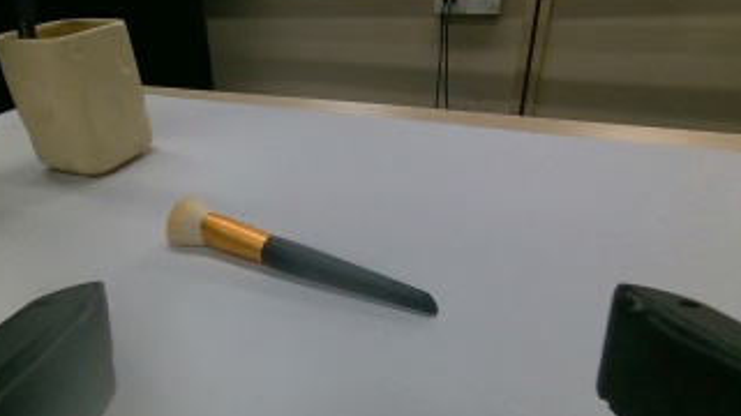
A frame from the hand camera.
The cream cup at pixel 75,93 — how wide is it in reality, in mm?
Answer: 97 mm.
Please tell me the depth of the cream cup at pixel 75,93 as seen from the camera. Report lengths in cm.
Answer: 37.4 cm.
